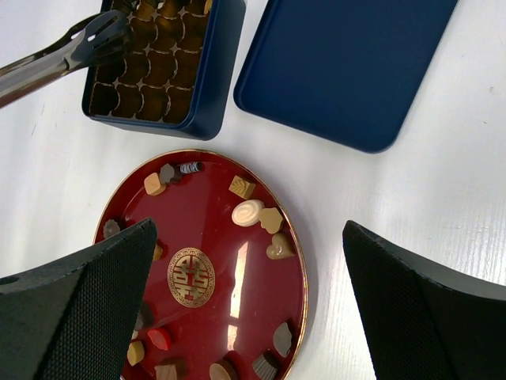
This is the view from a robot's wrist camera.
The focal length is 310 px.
With the gripper not moving, is it right or left that the blue lid at (334, 69) must go in the image to align with it?
=> Left
Keeping the blue lid at (334, 69) where it is, which way must the round red plate at (258, 293) be moved to reach it, right or left?
=> Right
To land on the round red plate at (258, 293), should the blue lid at (334, 69) move up or down on screen?
=> Down
